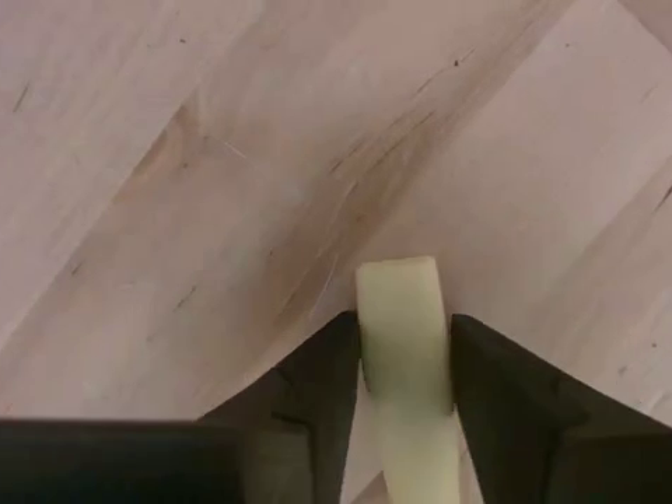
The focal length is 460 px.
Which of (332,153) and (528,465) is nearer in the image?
(528,465)

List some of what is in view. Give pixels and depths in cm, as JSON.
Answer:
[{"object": "pale stick", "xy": [405, 336], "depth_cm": 9.6}]

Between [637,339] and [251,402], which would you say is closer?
[251,402]

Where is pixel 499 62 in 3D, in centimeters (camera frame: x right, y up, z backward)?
(3.5, 4.0, -9.5)

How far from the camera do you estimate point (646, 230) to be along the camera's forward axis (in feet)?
0.323

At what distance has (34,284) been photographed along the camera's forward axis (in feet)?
0.362

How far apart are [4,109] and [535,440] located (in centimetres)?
12.3

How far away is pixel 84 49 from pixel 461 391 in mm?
108

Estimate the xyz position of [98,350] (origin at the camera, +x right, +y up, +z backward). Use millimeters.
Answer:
(-57, -24, -112)

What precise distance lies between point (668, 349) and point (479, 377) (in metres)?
0.057

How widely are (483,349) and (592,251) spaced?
4.0cm

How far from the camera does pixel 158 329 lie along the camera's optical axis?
11.0cm

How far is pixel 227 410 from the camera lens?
6.2 centimetres

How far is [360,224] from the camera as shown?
103 mm

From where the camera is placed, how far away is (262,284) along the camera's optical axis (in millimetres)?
107

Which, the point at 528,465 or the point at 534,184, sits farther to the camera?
the point at 534,184

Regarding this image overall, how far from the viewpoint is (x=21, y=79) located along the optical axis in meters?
0.102

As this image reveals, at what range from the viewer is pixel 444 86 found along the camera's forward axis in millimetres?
96
